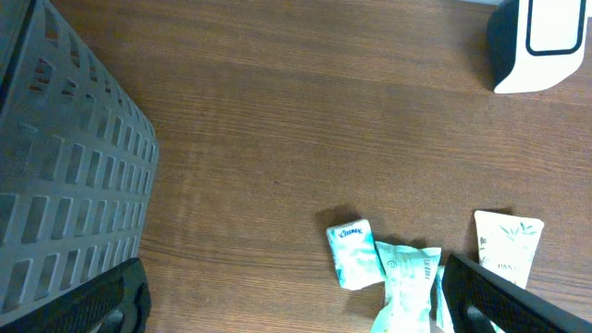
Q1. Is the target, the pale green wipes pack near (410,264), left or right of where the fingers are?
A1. right

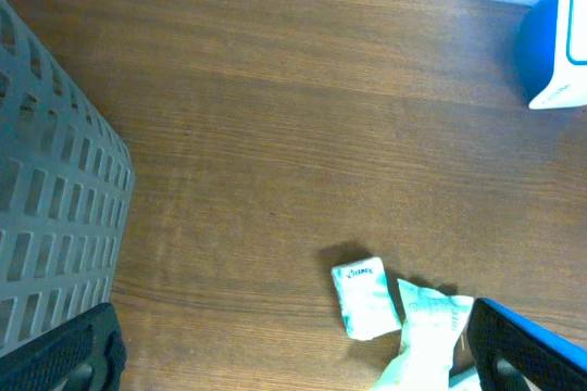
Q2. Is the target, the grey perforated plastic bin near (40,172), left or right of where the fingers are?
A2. left

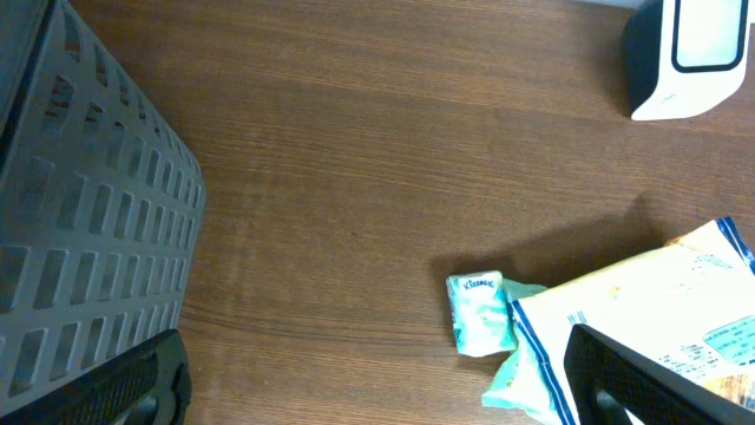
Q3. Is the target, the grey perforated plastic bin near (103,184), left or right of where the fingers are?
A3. left

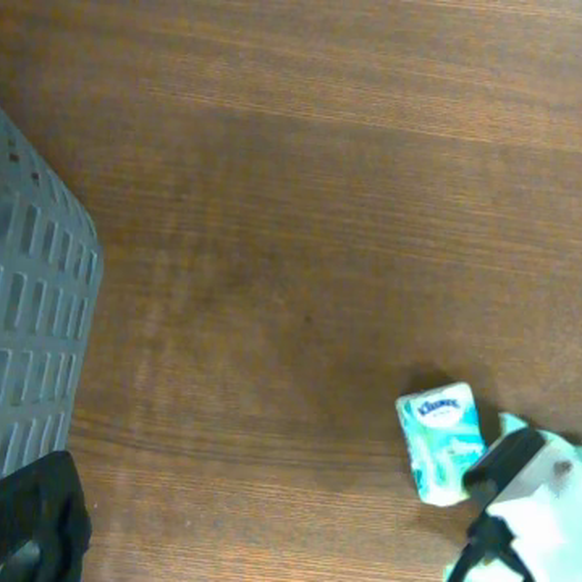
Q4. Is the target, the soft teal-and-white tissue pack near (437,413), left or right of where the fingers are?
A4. right

